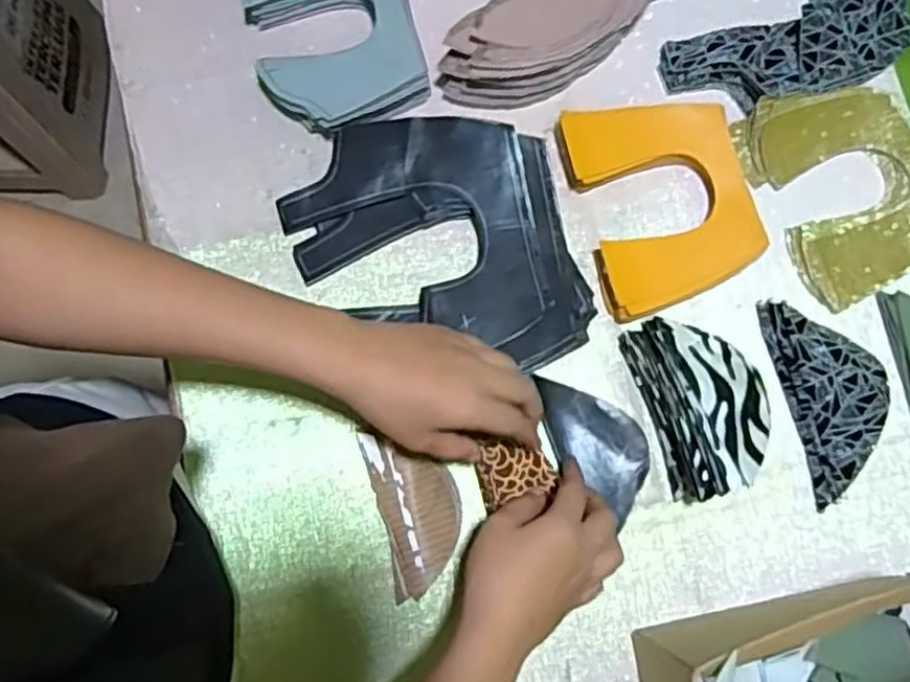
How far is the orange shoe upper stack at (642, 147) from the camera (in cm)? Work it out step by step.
Opposite edges: (623, 106), (683, 301)
Physical span: about 15.1 cm
Span in pixels = sqrt((683 - 623)^2 + (301 - 106)^2) = 204 px
Focal length: about 740 px
Depth = focal length * physical span / span in pixels = 740 * 15.1 / 204 = 54.8 cm
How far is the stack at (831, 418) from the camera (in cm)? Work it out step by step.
Opposite edges: (770, 300), (834, 503)
Physical span: about 15.6 cm
Span in pixels = sqrt((834 - 770)^2 + (503 - 300)^2) = 213 px
Depth = focal length * physical span / span in pixels = 740 * 15.6 / 213 = 54.2 cm
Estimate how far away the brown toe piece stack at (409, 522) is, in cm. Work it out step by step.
Opposite edges: (361, 428), (402, 603)
Physical span: about 12.5 cm
Span in pixels = sqrt((402 - 361)^2 + (603 - 428)^2) = 180 px
Depth = focal length * physical span / span in pixels = 740 * 12.5 / 180 = 51.4 cm
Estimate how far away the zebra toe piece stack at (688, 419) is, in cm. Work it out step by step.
Opposite edges: (659, 317), (723, 495)
Physical span: about 12.9 cm
Span in pixels = sqrt((723 - 659)^2 + (495 - 317)^2) = 189 px
Depth = focal length * physical span / span in pixels = 740 * 12.9 / 189 = 50.5 cm
